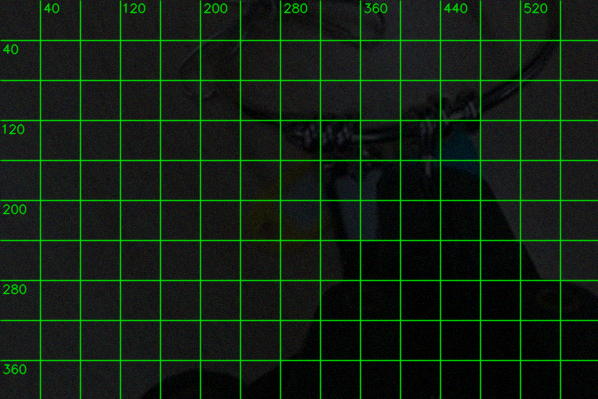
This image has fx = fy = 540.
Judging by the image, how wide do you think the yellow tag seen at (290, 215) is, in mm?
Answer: 26 mm
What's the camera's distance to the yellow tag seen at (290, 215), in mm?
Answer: 167 mm
